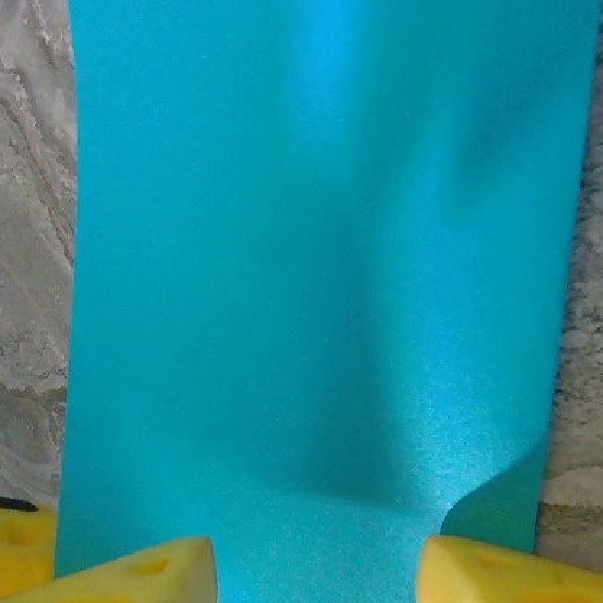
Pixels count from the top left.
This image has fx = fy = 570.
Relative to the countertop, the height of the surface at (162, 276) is 0.0 in.
